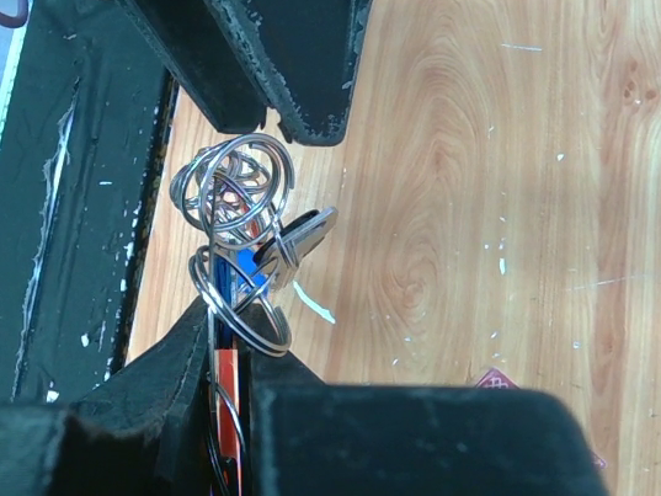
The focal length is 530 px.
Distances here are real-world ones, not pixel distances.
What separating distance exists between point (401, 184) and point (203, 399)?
24.7 cm

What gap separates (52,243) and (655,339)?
0.36 m

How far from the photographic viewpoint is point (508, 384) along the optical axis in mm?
297

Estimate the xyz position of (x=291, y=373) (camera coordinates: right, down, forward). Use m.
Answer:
(-0.007, 0.021, 0.090)

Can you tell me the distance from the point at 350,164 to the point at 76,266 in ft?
0.62

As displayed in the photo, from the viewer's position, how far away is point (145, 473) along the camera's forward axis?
47mm

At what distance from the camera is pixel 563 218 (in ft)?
1.02

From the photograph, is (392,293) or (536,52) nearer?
(392,293)

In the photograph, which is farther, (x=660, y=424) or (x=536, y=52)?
(x=536, y=52)

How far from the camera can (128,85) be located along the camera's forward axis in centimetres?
35.0

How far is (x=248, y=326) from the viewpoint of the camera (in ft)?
0.38

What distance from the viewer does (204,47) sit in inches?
4.56

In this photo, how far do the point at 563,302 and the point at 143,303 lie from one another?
0.792 ft

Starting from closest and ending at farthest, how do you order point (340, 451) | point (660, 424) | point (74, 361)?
point (340, 451) → point (660, 424) → point (74, 361)

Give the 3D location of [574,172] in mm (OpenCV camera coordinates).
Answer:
(133, -42, 316)

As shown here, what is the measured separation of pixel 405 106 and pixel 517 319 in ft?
0.46

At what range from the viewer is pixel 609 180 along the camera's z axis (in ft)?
1.03

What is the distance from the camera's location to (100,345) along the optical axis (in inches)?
12.52

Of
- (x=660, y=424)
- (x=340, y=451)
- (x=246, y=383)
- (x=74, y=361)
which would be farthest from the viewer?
(x=74, y=361)

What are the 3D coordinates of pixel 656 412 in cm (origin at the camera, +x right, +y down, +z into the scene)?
(16.1, 8.3, 28.9)

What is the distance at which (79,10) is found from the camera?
0.36 m

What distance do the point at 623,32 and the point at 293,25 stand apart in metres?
0.30

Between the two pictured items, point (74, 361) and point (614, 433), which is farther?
point (74, 361)
